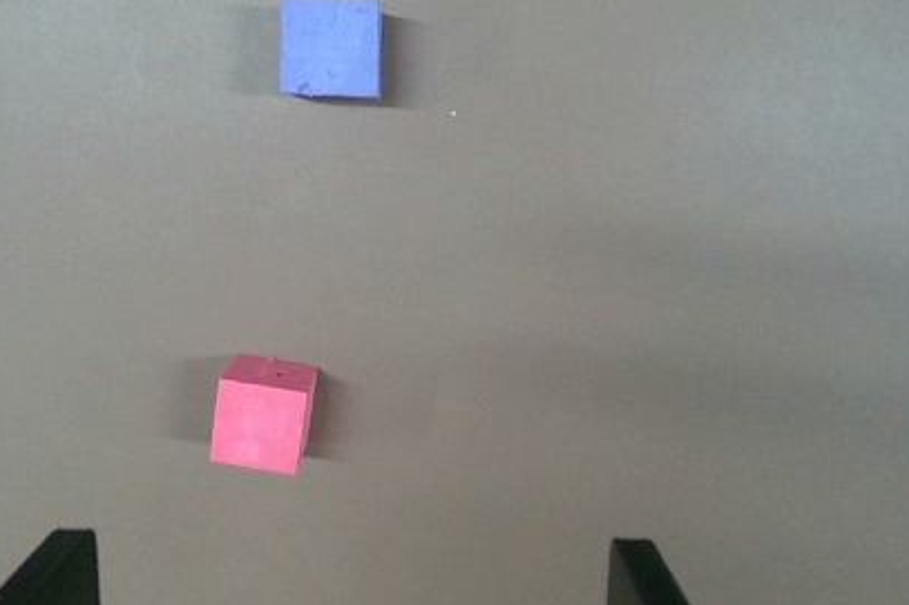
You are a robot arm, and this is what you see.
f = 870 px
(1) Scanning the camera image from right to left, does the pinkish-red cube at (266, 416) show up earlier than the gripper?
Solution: no
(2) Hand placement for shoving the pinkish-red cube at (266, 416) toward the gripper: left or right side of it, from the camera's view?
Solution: left
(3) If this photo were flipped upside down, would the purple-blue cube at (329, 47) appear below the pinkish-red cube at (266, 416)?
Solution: yes
